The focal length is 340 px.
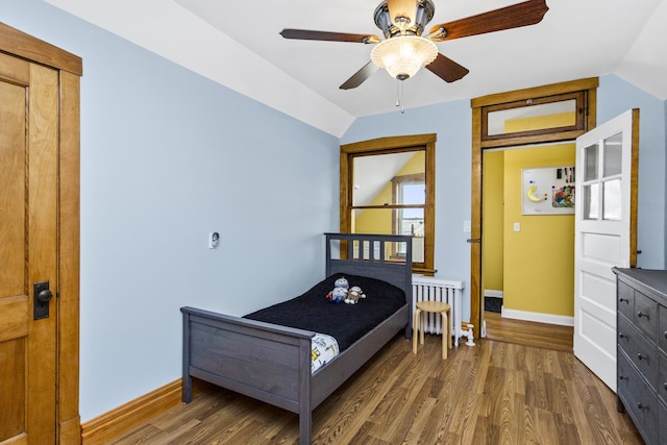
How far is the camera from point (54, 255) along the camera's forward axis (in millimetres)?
1652

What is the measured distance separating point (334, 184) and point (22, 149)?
2.84 m

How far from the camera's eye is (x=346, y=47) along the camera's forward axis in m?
2.43

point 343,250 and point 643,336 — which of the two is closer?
point 643,336

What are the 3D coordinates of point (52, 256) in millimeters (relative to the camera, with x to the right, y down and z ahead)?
(-1366, 167, 1646)

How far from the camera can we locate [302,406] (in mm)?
1744

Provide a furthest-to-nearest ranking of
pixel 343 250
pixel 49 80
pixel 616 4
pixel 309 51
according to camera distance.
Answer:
pixel 343 250 → pixel 309 51 → pixel 616 4 → pixel 49 80

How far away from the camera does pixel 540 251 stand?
3.93 metres

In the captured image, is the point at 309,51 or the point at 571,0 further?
the point at 309,51

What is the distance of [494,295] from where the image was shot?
504cm

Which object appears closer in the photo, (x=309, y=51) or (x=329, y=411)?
(x=329, y=411)

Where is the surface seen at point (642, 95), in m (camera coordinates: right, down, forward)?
(2.49, -1.03, 2.73)

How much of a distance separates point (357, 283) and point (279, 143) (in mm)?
1544

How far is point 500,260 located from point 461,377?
292 centimetres

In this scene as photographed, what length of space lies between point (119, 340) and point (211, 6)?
1.97 meters

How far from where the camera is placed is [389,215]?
405 cm

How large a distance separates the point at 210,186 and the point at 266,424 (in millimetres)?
1583

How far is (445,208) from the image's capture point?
3.52 metres

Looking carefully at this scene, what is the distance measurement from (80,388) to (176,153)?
139cm

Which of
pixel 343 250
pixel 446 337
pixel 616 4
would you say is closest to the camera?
pixel 616 4

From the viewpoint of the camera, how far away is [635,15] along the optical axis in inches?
79.0

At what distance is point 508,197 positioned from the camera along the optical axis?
13.5ft

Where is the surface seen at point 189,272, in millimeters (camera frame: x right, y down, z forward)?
(-962, 333, 2256)
